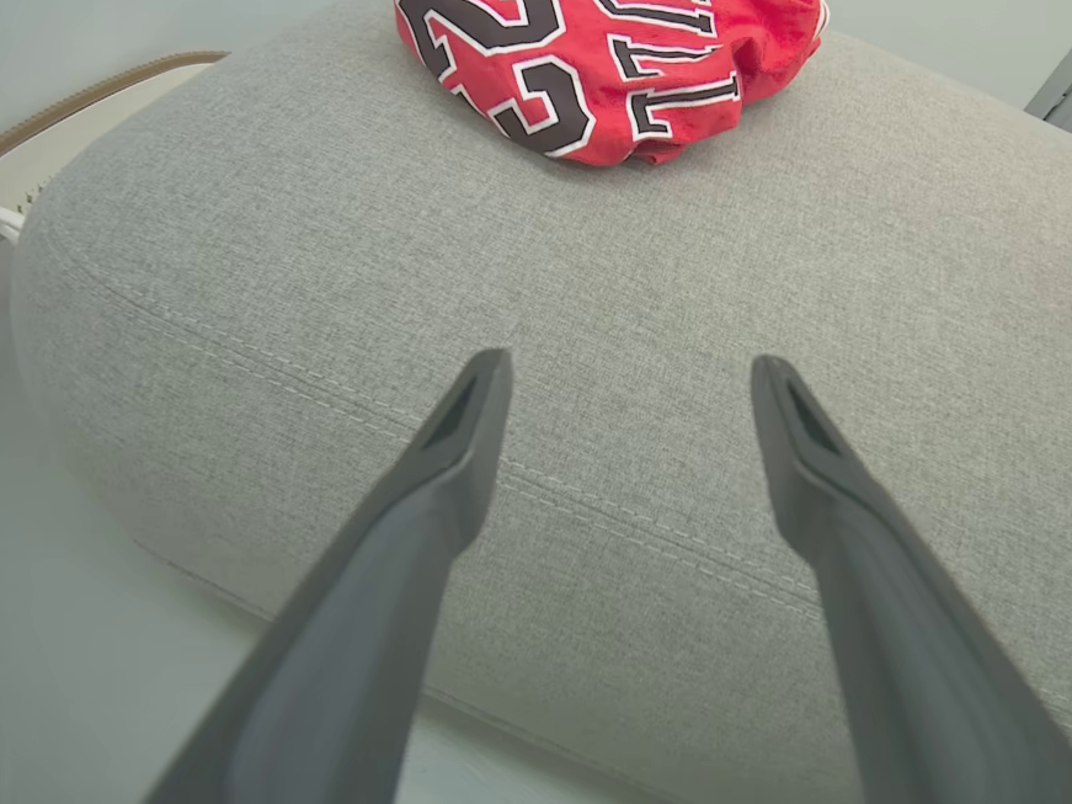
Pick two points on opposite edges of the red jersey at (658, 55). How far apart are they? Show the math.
Actual size ≈ 19.8 cm
Edge pixels: (406, 47), (807, 60)
Size in pixels = √((807 - 406)² + (60 - 47)²) = 401 px
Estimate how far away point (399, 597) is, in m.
0.066
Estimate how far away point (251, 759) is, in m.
0.050
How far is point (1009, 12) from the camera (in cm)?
73.8
